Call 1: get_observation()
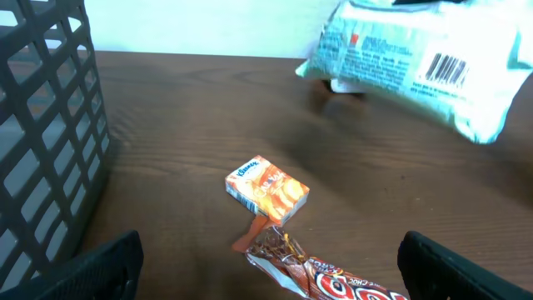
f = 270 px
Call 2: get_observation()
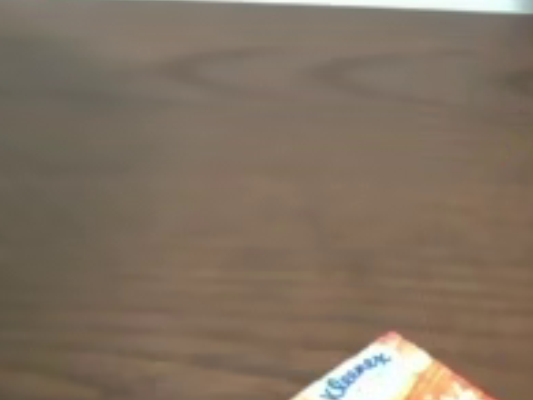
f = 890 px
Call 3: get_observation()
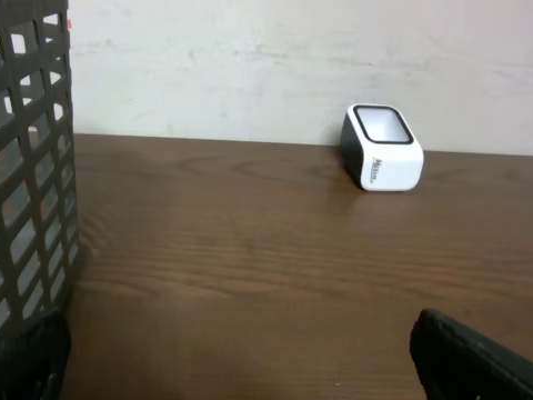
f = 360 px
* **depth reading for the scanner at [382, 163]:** 49.6 cm
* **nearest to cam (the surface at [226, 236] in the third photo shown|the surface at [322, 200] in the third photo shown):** the surface at [226, 236] in the third photo shown
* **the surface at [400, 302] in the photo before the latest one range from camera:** 36.3 cm
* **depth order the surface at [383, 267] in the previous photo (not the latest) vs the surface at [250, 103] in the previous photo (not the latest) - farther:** the surface at [250, 103] in the previous photo (not the latest)
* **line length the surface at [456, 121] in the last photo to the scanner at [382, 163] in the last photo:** 25.1 cm
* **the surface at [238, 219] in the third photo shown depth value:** 42.5 cm
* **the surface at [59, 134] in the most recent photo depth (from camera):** 21.4 cm
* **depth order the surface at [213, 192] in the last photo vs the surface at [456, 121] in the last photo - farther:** the surface at [456, 121] in the last photo
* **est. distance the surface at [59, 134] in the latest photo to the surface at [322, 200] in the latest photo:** 34.0 cm
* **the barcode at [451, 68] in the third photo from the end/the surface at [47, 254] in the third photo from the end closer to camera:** the barcode at [451, 68] in the third photo from the end
